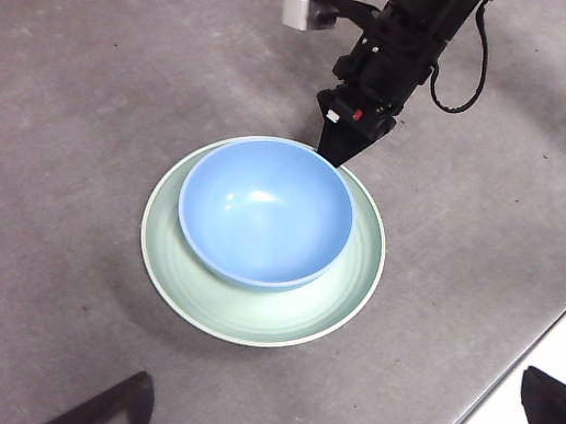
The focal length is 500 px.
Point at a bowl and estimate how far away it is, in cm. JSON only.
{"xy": [267, 213], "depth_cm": 44.5}
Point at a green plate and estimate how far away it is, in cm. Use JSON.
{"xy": [247, 317], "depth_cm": 39.6}
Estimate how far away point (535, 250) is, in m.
0.493
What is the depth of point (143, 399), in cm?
11.6
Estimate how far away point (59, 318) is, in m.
0.376
